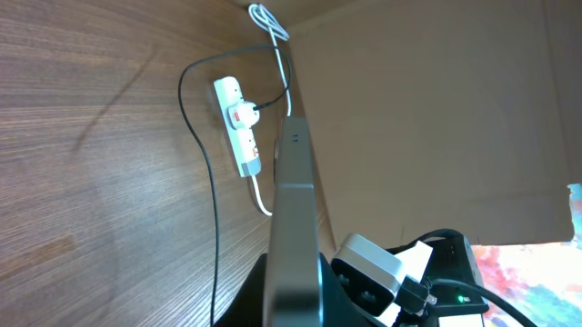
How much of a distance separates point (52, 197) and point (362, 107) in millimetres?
769

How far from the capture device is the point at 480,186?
0.814m

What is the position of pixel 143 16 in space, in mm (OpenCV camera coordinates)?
(-231, -229, 455)

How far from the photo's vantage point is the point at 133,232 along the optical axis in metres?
0.383

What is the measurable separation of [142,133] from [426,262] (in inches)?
15.50

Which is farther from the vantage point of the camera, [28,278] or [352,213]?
[352,213]

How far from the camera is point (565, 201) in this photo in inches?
29.42

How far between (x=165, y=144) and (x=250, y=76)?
1.063 ft

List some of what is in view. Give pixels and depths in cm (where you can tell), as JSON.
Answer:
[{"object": "cardboard wall", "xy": [436, 109], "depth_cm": 81.2}, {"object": "socket", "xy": [238, 127], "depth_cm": 57.8}, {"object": "phone", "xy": [293, 209]}]

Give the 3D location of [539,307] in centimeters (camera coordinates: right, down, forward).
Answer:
(185.6, 107.5, 218.7)

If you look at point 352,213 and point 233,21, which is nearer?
point 233,21

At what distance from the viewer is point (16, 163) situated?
289 millimetres

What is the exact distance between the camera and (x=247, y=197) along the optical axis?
619 millimetres

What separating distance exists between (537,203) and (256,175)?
2.431 feet

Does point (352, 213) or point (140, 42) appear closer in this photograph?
point (140, 42)

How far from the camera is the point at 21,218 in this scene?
0.285 metres

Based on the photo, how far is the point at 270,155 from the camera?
2.385ft

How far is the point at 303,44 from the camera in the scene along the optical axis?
0.911 m
